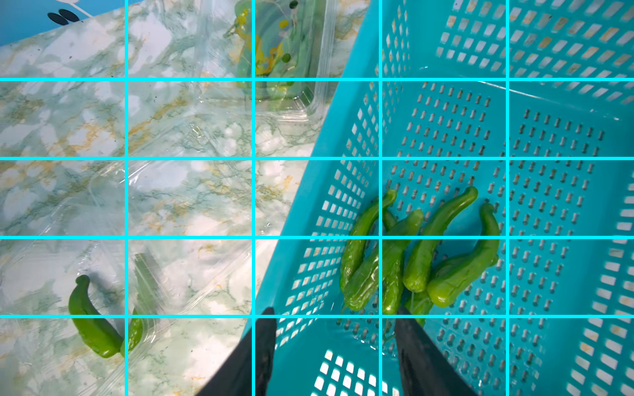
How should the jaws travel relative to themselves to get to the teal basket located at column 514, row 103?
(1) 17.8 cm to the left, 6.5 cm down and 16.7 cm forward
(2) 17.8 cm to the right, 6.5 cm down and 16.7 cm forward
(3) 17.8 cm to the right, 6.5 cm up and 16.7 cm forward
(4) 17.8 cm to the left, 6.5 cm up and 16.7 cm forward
3
